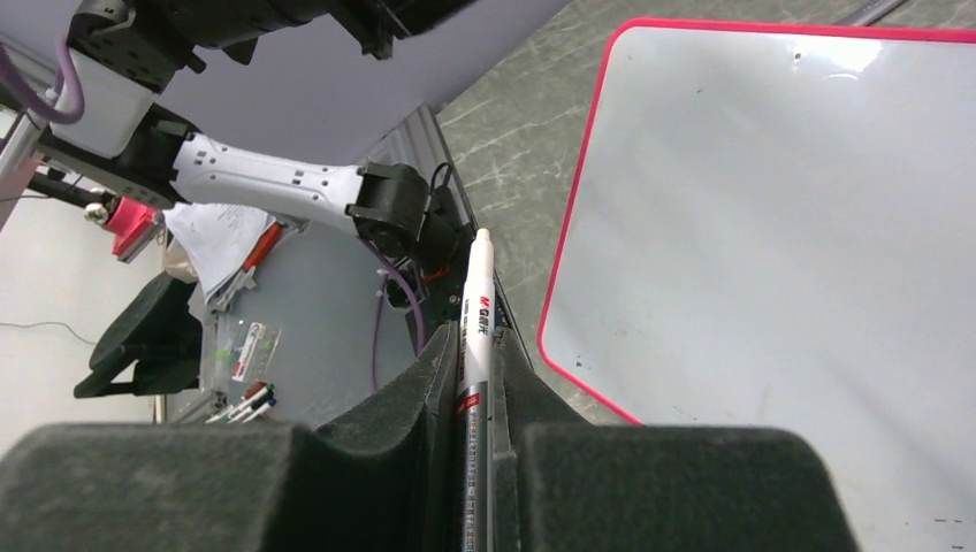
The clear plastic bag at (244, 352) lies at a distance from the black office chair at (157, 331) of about 16.1 inches.
